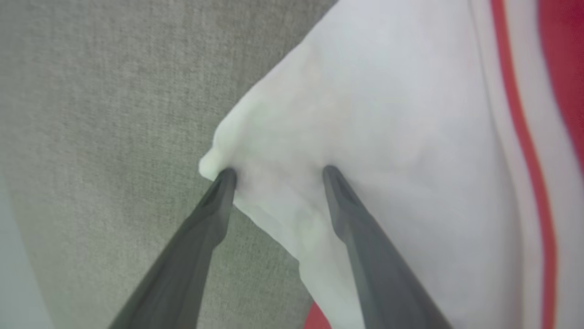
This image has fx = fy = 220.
1. How far back is the spot at 112,258 relative to the spot at 86,22, as seen by the camera in inches? Use a full sentence.
The distance from the camera to the spot at 112,258 minus the distance to the spot at 86,22 comes out to 1.5 in.
2. what is distance of the spot at 84,300 to the camera
I need it in inches. Use a full sentence.
Measured from the camera, the spot at 84,300 is 5.4 in away.
3. Straight-line distance, the spot at 86,22 to the spot at 267,291 in inches? Use a full sentence.
The actual distance between the spot at 86,22 and the spot at 267,291 is close to 5.5 in.
4. Please report the distance between the lens and the spot at 132,176. I need it in inches. Use a full sentence.
The z-distance from the camera to the spot at 132,176 is 3.9 in.
